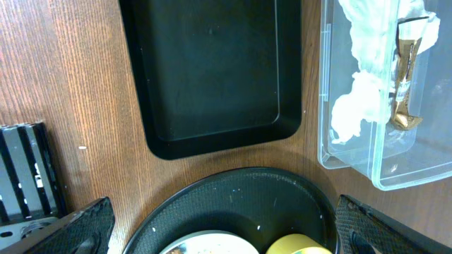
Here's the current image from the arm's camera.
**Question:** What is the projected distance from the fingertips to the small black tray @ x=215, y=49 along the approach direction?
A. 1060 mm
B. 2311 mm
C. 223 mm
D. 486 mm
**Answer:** C.

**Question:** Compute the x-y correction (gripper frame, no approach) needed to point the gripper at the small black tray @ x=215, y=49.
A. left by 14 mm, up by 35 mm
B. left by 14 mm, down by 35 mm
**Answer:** A.

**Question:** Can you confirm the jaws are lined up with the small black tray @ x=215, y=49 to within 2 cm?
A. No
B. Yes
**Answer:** A.

